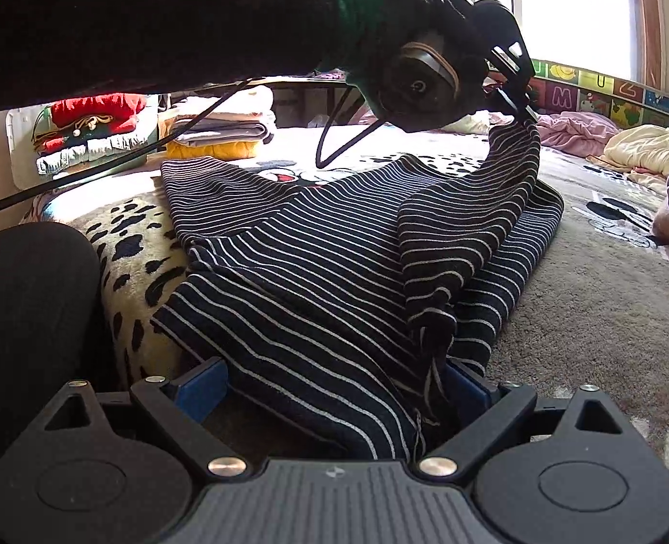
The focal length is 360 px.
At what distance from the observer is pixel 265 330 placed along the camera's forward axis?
0.173 m

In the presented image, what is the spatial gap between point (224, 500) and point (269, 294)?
15.5 centimetres

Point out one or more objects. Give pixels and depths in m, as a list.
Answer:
- cartoon-print blanket (603, 299): 0.203 m

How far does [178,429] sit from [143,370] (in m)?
0.167

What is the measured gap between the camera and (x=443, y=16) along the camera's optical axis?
7.12 inches

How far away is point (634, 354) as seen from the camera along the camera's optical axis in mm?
152

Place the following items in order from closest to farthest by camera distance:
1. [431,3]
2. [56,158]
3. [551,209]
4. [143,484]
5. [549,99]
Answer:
1. [143,484]
2. [431,3]
3. [551,209]
4. [56,158]
5. [549,99]

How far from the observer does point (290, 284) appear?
0.207 m

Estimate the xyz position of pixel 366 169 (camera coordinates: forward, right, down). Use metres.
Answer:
(0.504, 0.046, -0.148)

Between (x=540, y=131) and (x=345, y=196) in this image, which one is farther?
(x=540, y=131)

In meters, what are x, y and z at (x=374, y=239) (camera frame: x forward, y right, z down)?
(0.266, 0.029, -0.024)

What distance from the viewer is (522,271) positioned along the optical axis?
210 millimetres

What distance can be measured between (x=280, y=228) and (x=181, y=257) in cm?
8.3

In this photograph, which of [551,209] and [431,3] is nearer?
[431,3]

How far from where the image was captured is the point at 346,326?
173 mm

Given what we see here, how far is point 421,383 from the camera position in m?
0.140

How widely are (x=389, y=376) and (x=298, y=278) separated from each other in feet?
0.293

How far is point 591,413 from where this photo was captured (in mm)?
70
